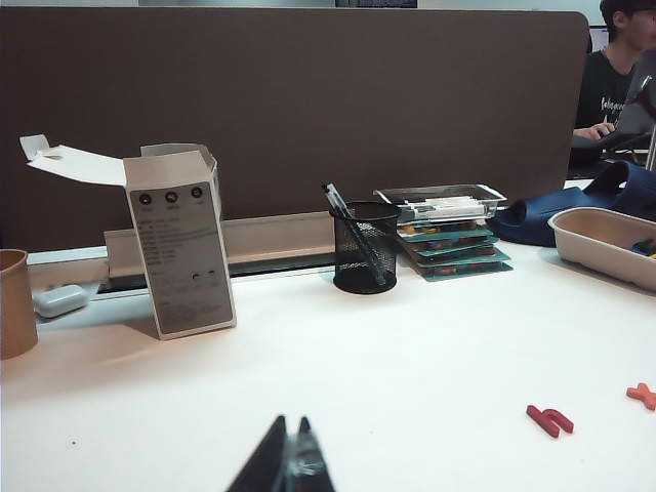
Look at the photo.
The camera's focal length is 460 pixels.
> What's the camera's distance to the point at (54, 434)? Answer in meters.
0.363 m.
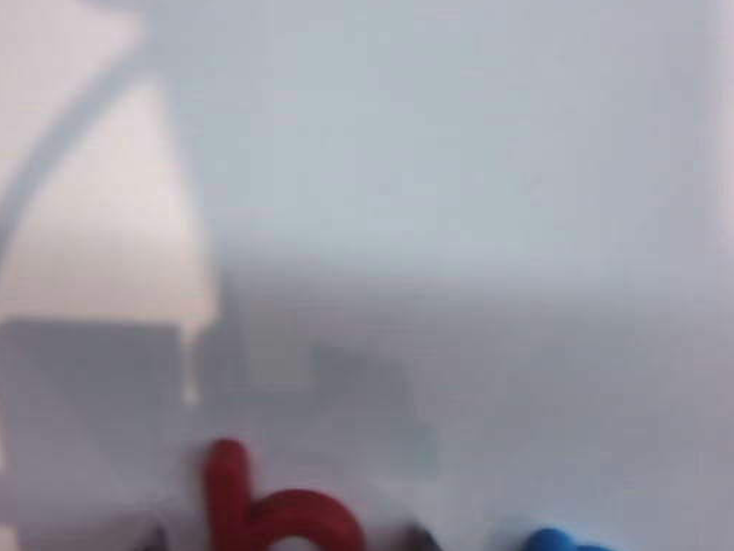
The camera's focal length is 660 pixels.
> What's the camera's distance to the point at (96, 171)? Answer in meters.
0.088 m.
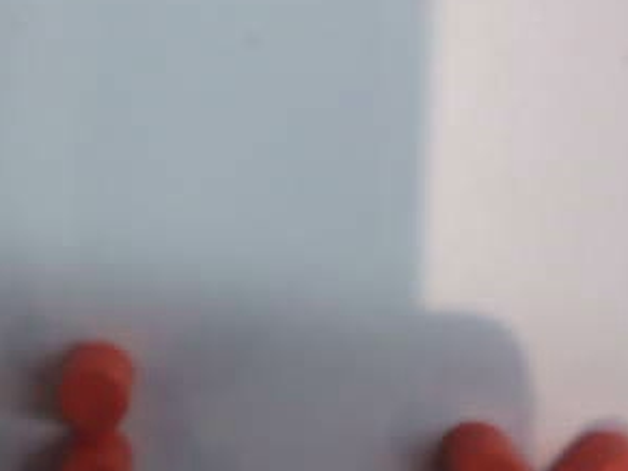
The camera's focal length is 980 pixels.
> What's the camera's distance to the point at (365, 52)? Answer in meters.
0.086 m.
